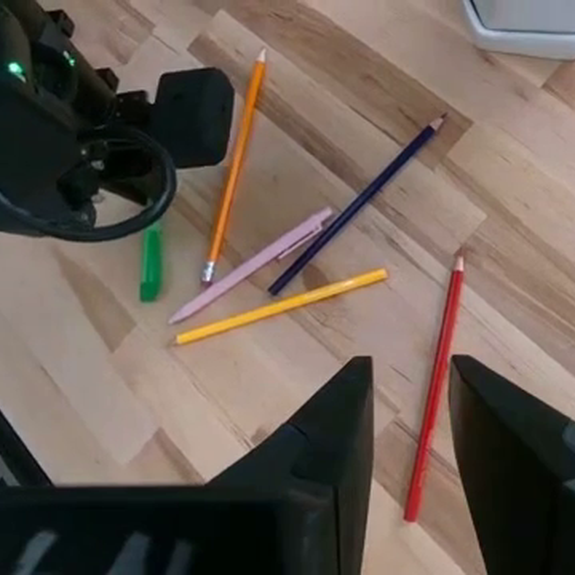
Query: Trimming the image upward from its lower edge, which of the dark pencil at pixel (430, 130) or the yellow pencil at pixel (363, 280) is the last to be trimmed off?
(A) the yellow pencil (B) the dark pencil
Result: (B)
Query: Measuring each object's horizontal distance from the right edge of the image, which is closer, the yellow pencil at pixel (363, 280) or the red pencil at pixel (451, 309)?
(A) the yellow pencil (B) the red pencil
Result: (B)
Query: Cropping steadily from the left border, which object starts losing pixels first: the red pencil at pixel (451, 309) or the yellow pencil at pixel (363, 280)?
(A) the red pencil (B) the yellow pencil
Result: (B)
Query: Suppose the image is mirrored top-to-bottom; is the dark pencil at pixel (430, 130) then positioned lower in it than the yellow pencil at pixel (363, 280)?
(A) yes (B) no
Result: (A)
